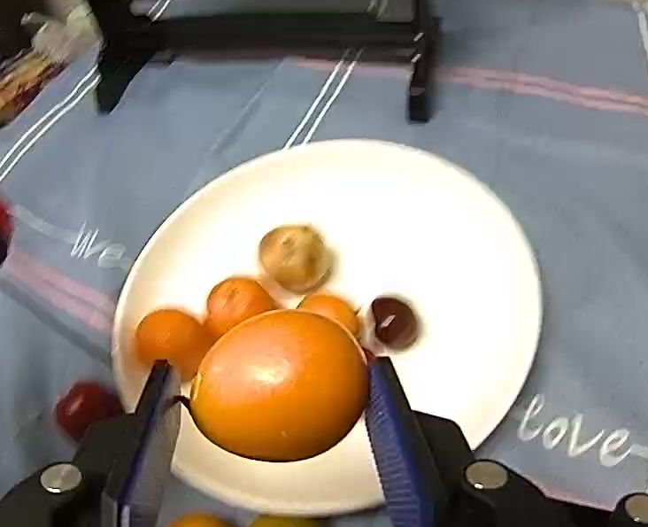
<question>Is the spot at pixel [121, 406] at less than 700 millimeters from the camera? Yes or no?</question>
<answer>Yes.</answer>
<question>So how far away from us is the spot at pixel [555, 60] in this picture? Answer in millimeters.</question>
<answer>Approximately 446 millimeters.</answer>
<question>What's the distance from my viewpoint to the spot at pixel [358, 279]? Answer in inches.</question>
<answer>Approximately 13.7 inches.</answer>
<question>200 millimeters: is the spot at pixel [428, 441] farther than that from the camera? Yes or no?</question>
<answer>No.</answer>
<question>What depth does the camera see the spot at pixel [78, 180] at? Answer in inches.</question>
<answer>Approximately 18.6 inches.</answer>
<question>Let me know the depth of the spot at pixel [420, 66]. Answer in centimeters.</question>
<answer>Approximately 43.5 centimeters.</answer>
